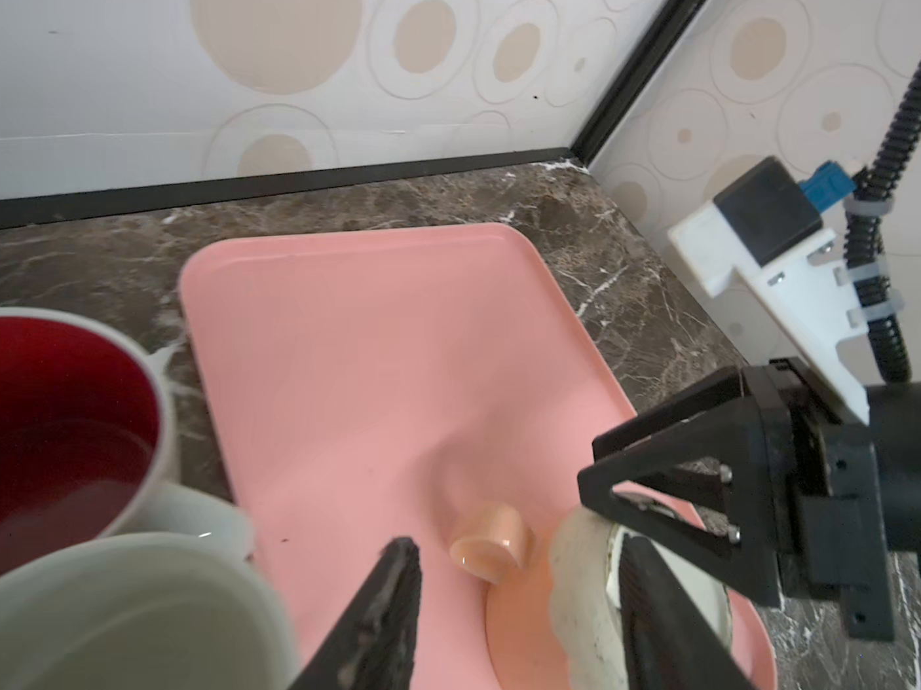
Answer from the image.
Project the fingertip-to-mug at 34,400 vector onto the approach axis: how long is it in millimetres? No need to be exact. 80 mm
How far ahead of the fingertips is the handle at 178,510, measured along the gripper's pointing direction in millimetres? No need to be exact. 41 mm
Is the handle at 178,510 on the gripper's right or left side? left
What's the sideways correction so the jaws line up with the mug at 34,400 in millimetres? No need to be exact. left by 189 mm
